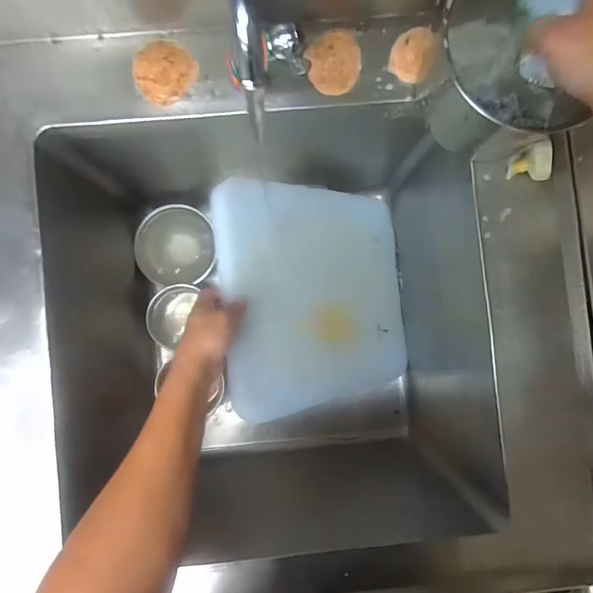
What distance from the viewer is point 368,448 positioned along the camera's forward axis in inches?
26.56

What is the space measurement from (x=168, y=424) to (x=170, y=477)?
0.049 metres

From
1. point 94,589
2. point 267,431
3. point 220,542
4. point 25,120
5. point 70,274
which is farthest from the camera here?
point 267,431

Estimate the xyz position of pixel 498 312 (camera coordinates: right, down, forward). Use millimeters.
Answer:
(236, 18, 478)

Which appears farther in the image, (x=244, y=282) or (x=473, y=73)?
(x=244, y=282)

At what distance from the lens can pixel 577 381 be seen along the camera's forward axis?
475 mm

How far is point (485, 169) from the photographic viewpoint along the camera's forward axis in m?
0.490

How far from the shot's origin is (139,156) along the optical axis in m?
0.705

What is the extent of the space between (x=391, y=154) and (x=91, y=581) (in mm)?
723

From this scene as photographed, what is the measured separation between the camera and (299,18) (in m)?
0.485

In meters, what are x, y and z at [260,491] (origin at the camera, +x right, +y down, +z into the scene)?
(-0.058, 0.318, 0.667)

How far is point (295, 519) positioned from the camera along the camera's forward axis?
653 mm

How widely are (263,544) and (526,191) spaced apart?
0.625m

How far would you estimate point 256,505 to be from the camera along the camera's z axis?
25.97 inches

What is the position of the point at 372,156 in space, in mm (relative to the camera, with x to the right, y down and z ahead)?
(137, -254, 741)

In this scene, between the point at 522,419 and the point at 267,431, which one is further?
the point at 267,431

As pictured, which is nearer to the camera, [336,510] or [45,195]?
[45,195]

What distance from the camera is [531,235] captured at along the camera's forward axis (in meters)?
0.488

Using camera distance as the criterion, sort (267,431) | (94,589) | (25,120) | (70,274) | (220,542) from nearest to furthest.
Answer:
(94,589) < (25,120) < (70,274) < (220,542) < (267,431)

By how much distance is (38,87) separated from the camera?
1.541 feet

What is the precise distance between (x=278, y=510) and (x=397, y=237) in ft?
1.732

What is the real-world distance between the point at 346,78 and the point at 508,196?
0.237 metres

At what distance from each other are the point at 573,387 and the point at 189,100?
0.561 m
